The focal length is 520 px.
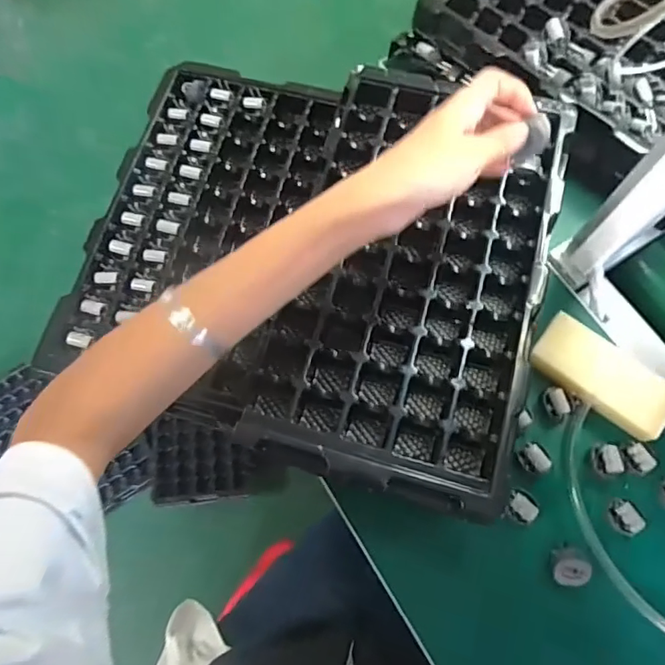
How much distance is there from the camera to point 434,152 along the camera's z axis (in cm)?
30.9

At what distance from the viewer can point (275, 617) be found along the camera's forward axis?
1.624 ft

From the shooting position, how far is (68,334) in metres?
0.476

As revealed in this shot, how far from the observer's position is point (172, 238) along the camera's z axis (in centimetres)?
51.4

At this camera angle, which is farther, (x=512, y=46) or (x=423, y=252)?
(x=512, y=46)

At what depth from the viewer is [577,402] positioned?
0.452 meters

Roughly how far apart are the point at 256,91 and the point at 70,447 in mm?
420

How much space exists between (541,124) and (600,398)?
0.786ft

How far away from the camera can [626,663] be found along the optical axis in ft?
1.353

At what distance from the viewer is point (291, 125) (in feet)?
1.782

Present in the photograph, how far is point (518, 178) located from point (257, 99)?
0.948 ft

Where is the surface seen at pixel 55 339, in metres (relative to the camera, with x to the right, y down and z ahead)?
(-0.253, 0.006, 0.474)

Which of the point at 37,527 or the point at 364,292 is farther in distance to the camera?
the point at 364,292

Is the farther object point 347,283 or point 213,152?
point 213,152

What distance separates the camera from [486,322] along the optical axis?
0.405m

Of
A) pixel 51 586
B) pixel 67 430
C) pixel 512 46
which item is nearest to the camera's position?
pixel 51 586

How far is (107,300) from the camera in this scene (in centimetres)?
49.8

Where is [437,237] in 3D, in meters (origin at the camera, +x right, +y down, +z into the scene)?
(0.087, -0.079, 0.431)

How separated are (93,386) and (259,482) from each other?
913 millimetres

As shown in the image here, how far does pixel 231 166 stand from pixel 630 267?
17.61 inches

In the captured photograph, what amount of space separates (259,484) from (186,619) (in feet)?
1.981

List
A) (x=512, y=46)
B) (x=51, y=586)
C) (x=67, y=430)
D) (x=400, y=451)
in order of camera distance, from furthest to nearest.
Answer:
1. (x=512, y=46)
2. (x=400, y=451)
3. (x=67, y=430)
4. (x=51, y=586)

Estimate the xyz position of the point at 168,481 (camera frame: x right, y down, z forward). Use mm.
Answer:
(-358, 326, 1138)
